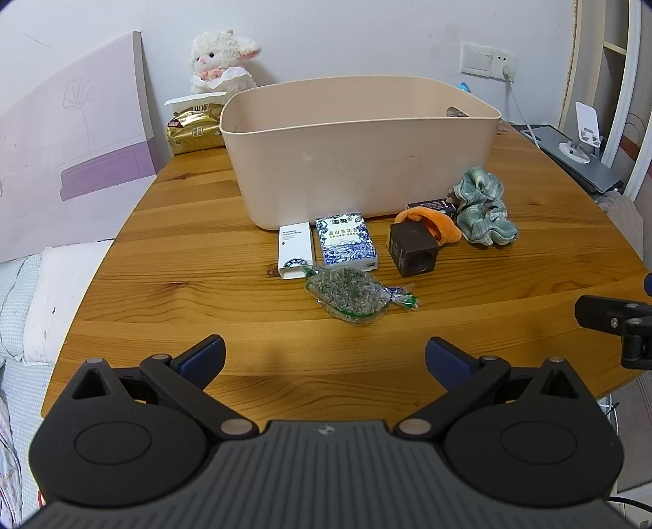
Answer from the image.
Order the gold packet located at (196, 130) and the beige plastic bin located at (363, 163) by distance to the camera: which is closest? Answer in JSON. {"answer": "beige plastic bin"}
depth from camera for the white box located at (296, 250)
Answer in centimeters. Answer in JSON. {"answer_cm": 28.1}
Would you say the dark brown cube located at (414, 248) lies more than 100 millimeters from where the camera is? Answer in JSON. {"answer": true}
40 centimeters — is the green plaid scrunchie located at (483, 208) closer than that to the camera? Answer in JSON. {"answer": true}
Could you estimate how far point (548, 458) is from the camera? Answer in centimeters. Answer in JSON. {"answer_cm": 4.0}
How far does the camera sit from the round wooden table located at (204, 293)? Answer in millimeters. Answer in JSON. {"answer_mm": 269}
